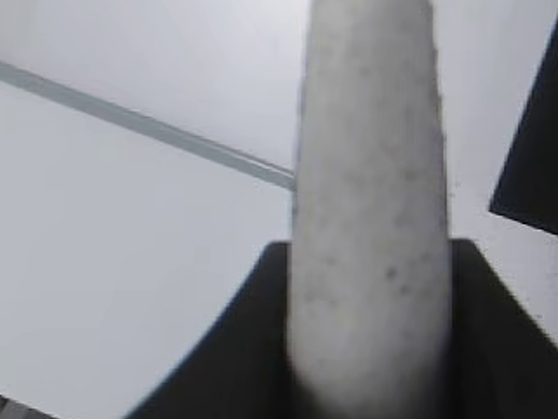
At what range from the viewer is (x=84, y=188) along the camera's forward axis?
38.8 cm

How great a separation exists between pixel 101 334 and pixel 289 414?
322 millimetres

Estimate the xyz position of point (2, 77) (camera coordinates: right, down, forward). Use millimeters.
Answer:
(-118, -58, 382)

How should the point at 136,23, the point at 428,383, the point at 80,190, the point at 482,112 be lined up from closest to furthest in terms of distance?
the point at 428,383 < the point at 482,112 < the point at 136,23 < the point at 80,190

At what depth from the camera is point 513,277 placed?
1.124 ft

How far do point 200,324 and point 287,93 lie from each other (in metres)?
0.113

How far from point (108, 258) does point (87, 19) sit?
10.5cm

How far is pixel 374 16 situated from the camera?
101mm

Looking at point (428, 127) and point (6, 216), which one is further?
point (6, 216)

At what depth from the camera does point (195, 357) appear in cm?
9.1

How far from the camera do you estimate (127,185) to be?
38.1cm

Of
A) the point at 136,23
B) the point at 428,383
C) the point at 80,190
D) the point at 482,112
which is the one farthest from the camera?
the point at 80,190

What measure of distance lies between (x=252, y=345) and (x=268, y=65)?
0.262 metres

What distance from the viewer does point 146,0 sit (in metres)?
0.352

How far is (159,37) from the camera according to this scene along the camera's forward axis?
0.355 m

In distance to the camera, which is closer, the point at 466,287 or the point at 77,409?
the point at 466,287

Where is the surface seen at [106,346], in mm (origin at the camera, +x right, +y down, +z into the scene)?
(-76, 61, 405)

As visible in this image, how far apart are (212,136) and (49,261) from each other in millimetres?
101

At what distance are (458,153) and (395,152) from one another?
24.9 cm

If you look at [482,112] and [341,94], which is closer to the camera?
[341,94]

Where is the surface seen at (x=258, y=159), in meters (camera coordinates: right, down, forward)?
(-0.009, -0.021, 0.355)

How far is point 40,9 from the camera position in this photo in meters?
0.367

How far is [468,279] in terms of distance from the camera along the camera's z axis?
102 mm
